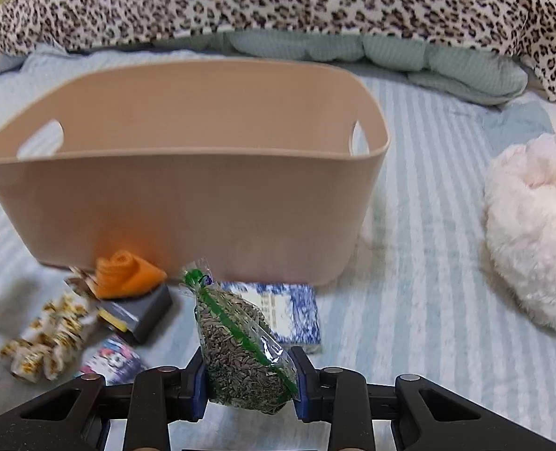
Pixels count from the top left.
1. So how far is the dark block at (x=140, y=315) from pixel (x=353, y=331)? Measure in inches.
~5.7 in
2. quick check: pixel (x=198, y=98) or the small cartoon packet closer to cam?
the small cartoon packet
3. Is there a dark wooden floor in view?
no
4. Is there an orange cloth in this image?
yes
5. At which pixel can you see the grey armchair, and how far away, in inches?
I can't answer that: there isn't a grey armchair in the photo.
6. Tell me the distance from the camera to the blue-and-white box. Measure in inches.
~8.6 in
